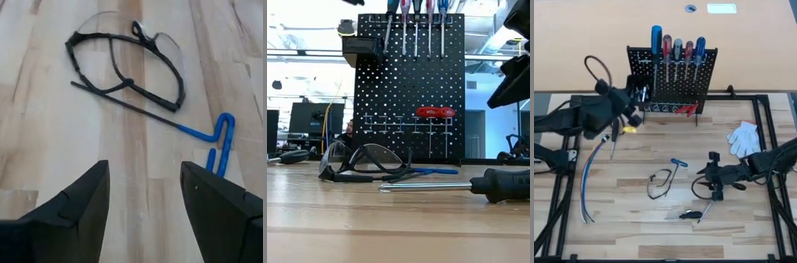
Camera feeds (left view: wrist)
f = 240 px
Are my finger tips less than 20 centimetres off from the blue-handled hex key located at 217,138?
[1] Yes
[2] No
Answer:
[1] Yes
